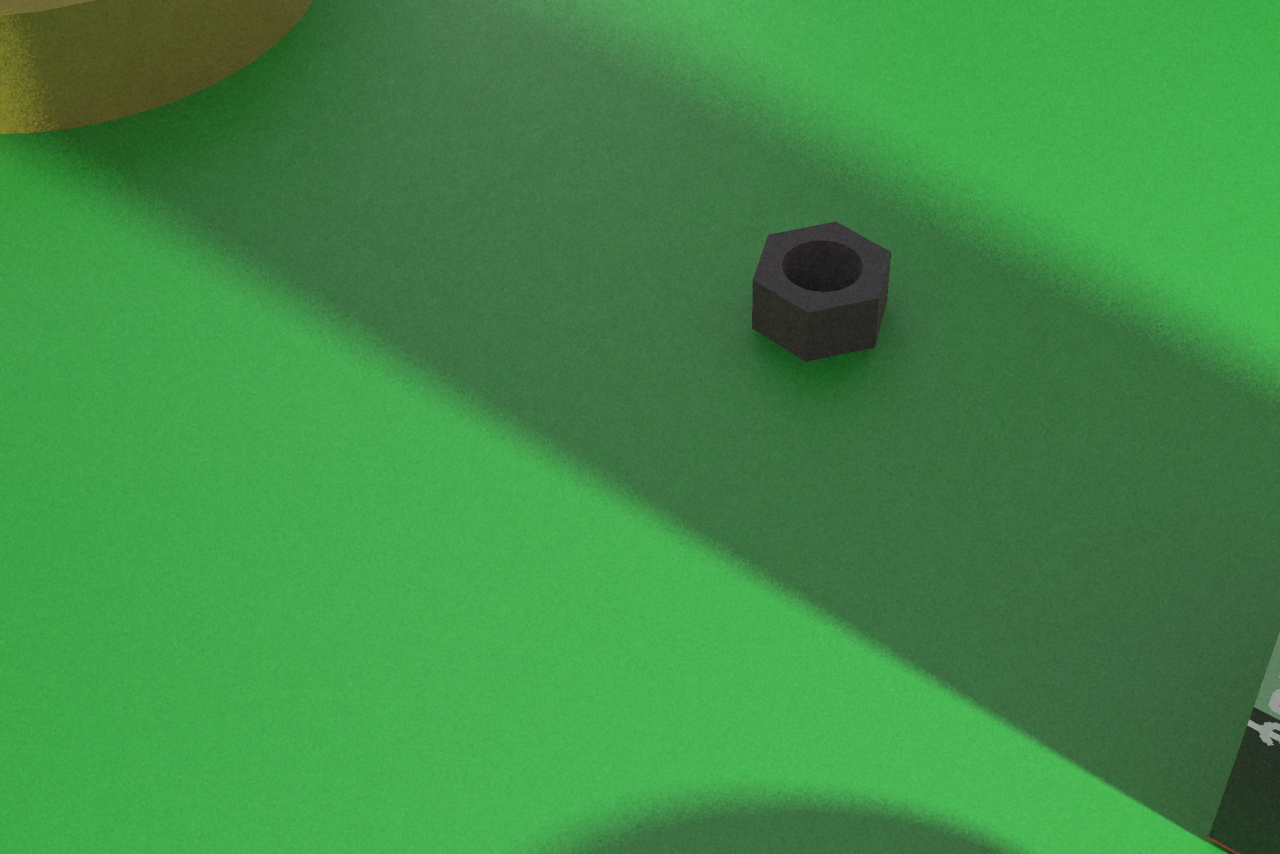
[INFO] point x=785, y=164 z-depth: 31 centimetres
[INFO] point x=1110, y=276 z-depth: 28 centimetres
[INFO] the nut @ x=820, y=270 z-depth: 28 centimetres
[INFO] point x=264, y=15 z-depth: 33 centimetres
[INFO] point x=119, y=317 z-depth: 29 centimetres
[INFO] point x=75, y=360 z-depth: 28 centimetres
[INFO] more distant of point x=769, y=241 / point x=274, y=5: point x=274, y=5
